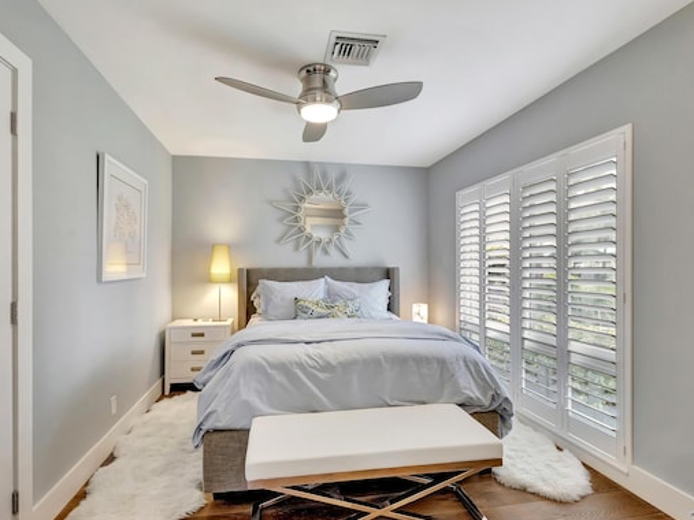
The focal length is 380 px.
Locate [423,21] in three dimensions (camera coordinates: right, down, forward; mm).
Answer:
(386, -1212, 1962)

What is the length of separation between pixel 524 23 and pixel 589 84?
749 millimetres

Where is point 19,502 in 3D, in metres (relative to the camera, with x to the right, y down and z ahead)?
(-1.40, 1.04, 1.55)

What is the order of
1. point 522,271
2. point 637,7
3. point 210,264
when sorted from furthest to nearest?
point 210,264
point 522,271
point 637,7

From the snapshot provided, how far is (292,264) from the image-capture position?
14.5 feet

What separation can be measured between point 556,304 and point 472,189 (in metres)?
1.52

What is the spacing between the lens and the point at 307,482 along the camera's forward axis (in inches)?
59.3

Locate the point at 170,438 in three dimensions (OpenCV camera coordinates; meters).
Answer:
(-1.24, 1.26, 2.59)

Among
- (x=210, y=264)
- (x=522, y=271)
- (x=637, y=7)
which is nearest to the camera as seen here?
(x=637, y=7)

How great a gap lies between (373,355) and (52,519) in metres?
1.78

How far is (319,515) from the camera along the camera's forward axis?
188 cm

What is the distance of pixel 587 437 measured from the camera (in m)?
2.41

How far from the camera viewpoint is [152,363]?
3.41 meters

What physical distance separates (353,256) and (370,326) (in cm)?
200

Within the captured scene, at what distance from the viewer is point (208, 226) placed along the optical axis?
4237mm

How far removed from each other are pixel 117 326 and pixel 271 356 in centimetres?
135

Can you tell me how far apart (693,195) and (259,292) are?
3.38 m

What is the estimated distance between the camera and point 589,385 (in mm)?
2384

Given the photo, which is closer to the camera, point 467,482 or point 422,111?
point 467,482

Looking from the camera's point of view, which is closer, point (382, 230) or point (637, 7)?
point (637, 7)

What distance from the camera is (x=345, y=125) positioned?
3337 millimetres

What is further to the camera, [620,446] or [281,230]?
[281,230]

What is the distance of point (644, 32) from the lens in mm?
2088
